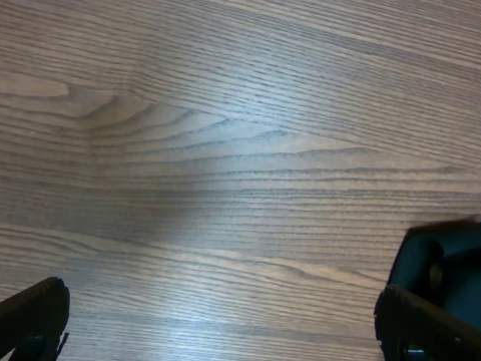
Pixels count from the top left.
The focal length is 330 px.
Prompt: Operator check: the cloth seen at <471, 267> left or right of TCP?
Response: right

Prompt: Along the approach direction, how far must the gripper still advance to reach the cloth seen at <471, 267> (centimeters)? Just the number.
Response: 16.4

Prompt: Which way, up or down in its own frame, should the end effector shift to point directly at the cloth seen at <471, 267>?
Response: down

